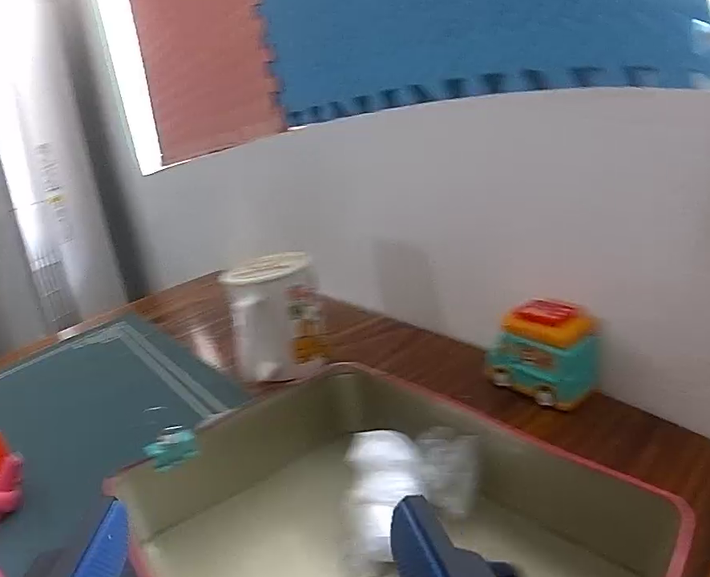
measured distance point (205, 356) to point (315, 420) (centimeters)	25.3
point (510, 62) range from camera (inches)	14.7
